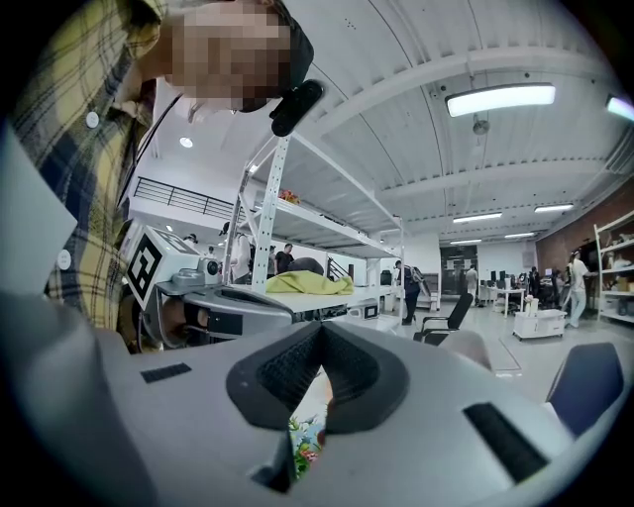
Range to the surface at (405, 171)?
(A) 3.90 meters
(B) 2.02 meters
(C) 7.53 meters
(B) 2.02 meters
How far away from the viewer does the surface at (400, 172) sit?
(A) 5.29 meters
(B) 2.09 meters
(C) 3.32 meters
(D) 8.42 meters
(B) 2.09 meters
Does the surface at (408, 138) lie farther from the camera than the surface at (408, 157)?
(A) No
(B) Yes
(A) No
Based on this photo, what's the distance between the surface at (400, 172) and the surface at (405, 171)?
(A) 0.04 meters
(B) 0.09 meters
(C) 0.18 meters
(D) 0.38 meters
(B) 0.09 meters
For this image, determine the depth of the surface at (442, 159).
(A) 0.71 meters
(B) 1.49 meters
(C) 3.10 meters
(B) 1.49 meters
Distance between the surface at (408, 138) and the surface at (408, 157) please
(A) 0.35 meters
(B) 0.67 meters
(A) 0.35 meters
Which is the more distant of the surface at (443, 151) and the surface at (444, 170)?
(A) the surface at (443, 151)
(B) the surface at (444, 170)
(B) the surface at (444, 170)
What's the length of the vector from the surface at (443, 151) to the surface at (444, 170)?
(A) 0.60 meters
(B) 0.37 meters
(B) 0.37 meters
